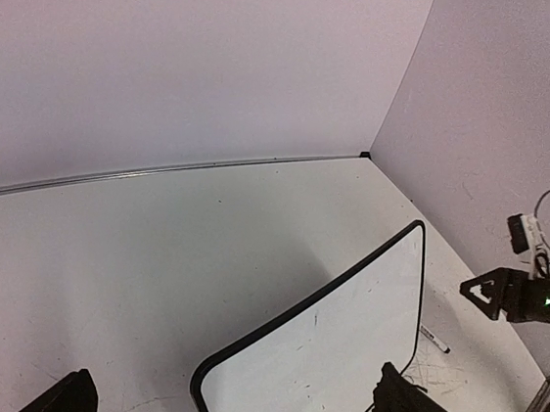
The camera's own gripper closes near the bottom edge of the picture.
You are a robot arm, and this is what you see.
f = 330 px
Operator: The whiteboard seen at (278,395) sits on which side of the fingers, left or right?
Robot: right
Operator: Based on the wrist camera image, which vertical direction must the end effector shift to point directly at the whiteboard seen at (278,395)?
Robot: down
Operator: How much reach is still needed along the approach axis to get level with the whiteboard seen at (278,395)?
Robot: ~8.9 centimeters
